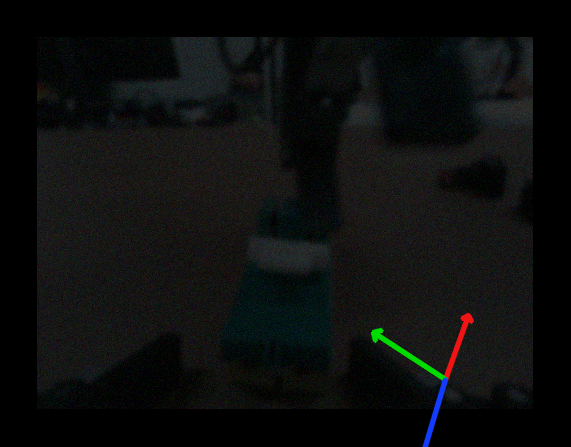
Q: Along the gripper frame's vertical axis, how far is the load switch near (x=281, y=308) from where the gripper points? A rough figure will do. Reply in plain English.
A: 30 mm up in the tool frame.
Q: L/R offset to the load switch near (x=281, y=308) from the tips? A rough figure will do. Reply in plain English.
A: 8 mm right, approximately.
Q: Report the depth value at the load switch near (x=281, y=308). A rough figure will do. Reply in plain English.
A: 128 mm, roughly.
